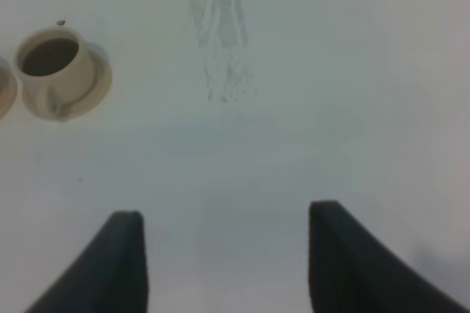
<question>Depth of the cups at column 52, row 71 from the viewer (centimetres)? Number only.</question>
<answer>46.7</answer>
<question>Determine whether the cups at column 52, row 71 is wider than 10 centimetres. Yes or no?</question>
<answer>No.</answer>
